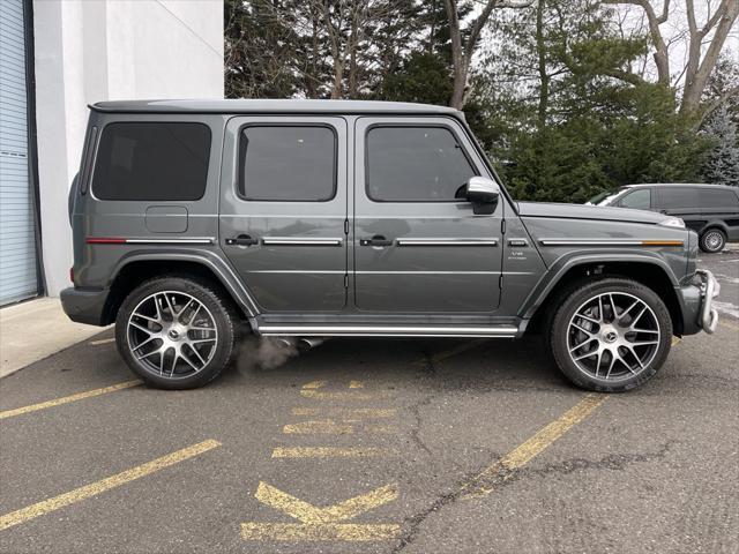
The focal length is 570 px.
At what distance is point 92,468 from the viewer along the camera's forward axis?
3.05 m

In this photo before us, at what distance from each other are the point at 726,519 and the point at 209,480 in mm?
2442

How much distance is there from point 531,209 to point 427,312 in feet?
3.45

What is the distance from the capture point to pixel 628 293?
3980 millimetres

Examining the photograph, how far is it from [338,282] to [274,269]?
0.47 meters

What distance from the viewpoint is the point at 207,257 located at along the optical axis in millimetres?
4012

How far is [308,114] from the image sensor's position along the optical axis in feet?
13.3

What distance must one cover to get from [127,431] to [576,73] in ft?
67.1

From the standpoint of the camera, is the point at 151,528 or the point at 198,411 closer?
the point at 151,528

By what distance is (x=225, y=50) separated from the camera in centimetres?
2341

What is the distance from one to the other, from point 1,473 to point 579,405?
350 cm

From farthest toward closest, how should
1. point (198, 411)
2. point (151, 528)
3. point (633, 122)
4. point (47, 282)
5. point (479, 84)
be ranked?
point (479, 84) > point (633, 122) > point (47, 282) > point (198, 411) > point (151, 528)

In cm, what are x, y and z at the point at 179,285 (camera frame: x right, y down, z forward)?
(-136, 6, 406)

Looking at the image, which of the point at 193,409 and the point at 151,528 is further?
the point at 193,409

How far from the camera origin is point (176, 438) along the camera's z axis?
3412 mm

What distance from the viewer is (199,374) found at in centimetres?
412

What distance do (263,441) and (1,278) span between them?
5583 millimetres

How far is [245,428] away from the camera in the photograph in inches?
139

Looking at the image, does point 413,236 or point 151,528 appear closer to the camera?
point 151,528

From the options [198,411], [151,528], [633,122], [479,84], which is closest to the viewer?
[151,528]

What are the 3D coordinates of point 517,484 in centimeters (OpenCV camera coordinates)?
(75, 104, 285)

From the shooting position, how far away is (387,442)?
334 cm

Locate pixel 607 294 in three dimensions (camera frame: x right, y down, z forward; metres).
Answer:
(1.69, 0.13, 4.01)
